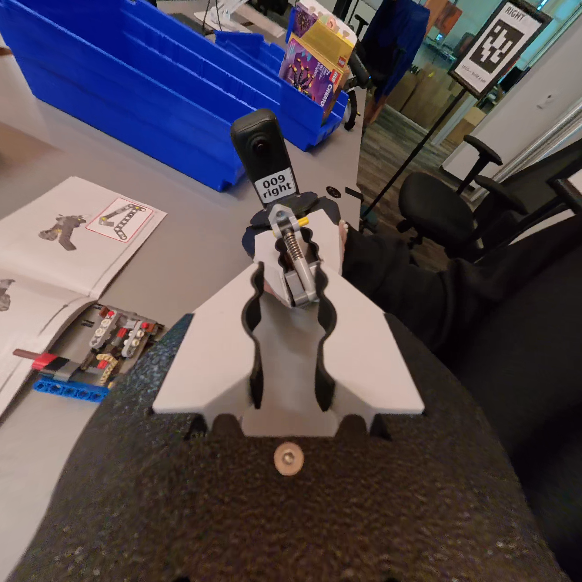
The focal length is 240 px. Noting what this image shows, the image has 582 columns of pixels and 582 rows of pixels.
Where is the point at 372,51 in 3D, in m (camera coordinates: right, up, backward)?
(0.838, 2.476, -2.523)

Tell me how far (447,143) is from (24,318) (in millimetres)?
5680

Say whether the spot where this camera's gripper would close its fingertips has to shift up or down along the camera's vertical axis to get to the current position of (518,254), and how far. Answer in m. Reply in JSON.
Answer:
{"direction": "up", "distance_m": 0.031}

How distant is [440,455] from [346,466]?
0.074 feet

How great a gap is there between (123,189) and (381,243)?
1.101ft

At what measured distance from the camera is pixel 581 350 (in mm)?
204

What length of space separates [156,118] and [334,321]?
13.85 inches

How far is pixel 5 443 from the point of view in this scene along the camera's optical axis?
0.158 meters

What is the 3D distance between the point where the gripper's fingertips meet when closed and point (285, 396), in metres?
0.150

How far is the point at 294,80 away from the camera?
56.3 centimetres

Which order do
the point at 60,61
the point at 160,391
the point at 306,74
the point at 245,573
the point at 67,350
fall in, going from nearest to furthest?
the point at 245,573, the point at 160,391, the point at 67,350, the point at 60,61, the point at 306,74

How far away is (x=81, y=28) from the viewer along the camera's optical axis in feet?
1.129

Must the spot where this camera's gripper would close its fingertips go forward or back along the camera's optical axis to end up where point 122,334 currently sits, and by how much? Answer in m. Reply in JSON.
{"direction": "forward", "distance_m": 0.051}

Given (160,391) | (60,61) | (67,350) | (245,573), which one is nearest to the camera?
(245,573)

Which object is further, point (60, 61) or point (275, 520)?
point (60, 61)

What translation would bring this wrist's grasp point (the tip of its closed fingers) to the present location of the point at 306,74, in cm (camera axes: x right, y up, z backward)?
(3.5, 46.8, -39.2)

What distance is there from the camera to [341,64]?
50.5 cm

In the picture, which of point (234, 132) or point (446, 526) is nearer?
point (446, 526)

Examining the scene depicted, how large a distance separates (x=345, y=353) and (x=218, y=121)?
308mm

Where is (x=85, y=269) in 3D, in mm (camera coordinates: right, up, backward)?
(-193, 20, -229)

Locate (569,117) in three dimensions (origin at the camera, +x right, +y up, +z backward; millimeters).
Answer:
(2930, 1828, -2567)

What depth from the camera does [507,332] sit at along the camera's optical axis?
10.12 inches

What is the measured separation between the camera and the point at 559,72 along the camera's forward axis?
2508 mm

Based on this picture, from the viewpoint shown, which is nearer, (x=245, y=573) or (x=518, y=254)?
(x=245, y=573)

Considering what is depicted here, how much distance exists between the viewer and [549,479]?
7.30 inches

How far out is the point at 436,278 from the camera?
0.351m

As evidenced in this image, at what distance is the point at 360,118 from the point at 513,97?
3.281 metres
